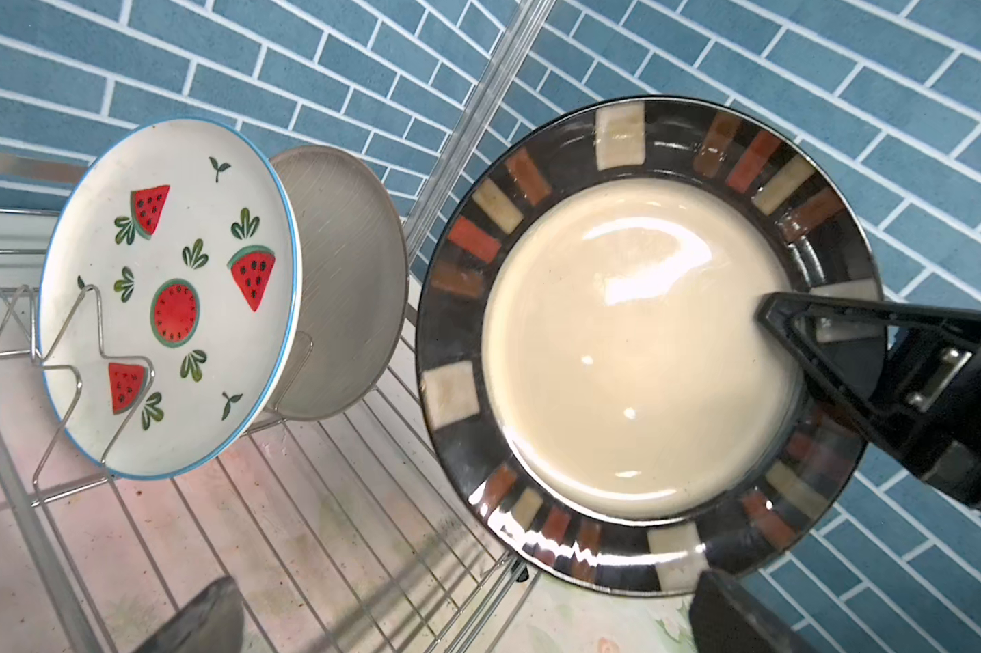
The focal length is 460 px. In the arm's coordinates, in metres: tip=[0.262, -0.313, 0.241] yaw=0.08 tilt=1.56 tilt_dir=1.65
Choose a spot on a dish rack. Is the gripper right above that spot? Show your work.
Dish rack: at (326, 513)
Going straight down, the gripper lands: below the image
Error right in the image ≈ 0.015 m
Error up in the image ≈ 0.203 m
Image right, in the arm's axes = (cos(yaw), sin(yaw)) = (cos(0.08), sin(0.08)) = (0.997, 0.080)
Image up, in the arm's axes = (-sin(yaw), cos(yaw)) = (-0.080, 0.997)
Move = error right · image right + error up · image up = 0.015 · (0.997, 0.080) + 0.203 · (-0.080, 0.997) = (-0.001, 0.204) m
Goal = tip + move = (0.262, -0.313) + (-0.001, 0.204) = (0.261, -0.109) m
Length of the move = √((-0.001)² + 0.204²) = 0.204 m
Lined up (within 0.02 m)? 0.204 ≥ 0.02, so no
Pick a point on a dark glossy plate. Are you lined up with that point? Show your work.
Dark glossy plate: at (709, 148)
Going straight down, the gripper lands: below the image
Error right in the image ≈ 0.056 m
Error up in the image ≈ 0.143 m
Image right, in the arm's axes = (cos(yaw), sin(yaw)) = (cos(0.08), sin(0.08)) = (0.997, 0.080)
Image up, in the arm's axes = (-sin(yaw), cos(yaw)) = (-0.080, 0.997)
Move = error right · image right + error up · image up = 0.056 · (0.997, 0.080) + 0.143 · (-0.080, 0.997) = (0.044, 0.147) m
Goal = tip + move = (0.262, -0.313) + (0.044, 0.147) = (0.306, -0.166) m
Length of the move = √(0.044² + 0.147²) = 0.153 m
Lined up (within 0.02 m)? 0.153 ≥ 0.02, so no
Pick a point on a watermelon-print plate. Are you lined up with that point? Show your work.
Watermelon-print plate: at (176, 231)
Going straight down, the gripper lands: below the image
Error right in the image ≈ -0.158 m
Error up in the image ≈ 0.231 m
Image right, in the arm's axes = (cos(yaw), sin(yaw)) = (cos(0.08), sin(0.08)) = (0.997, 0.080)
Image up, in the arm's axes = (-sin(yaw), cos(yaw)) = (-0.080, 0.997)
Move = error right · image right + error up · image up = -0.158 · (0.997, 0.080) + 0.231 · (-0.080, 0.997) = (-0.176, 0.218) m
Goal = tip + move = (0.262, -0.313) + (-0.176, 0.218) = (0.086, -0.095) m
Length of the move = √((-0.176)² + 0.218²) = 0.280 m
Lined up (within 0.02 m)? 0.280 ≥ 0.02, so no
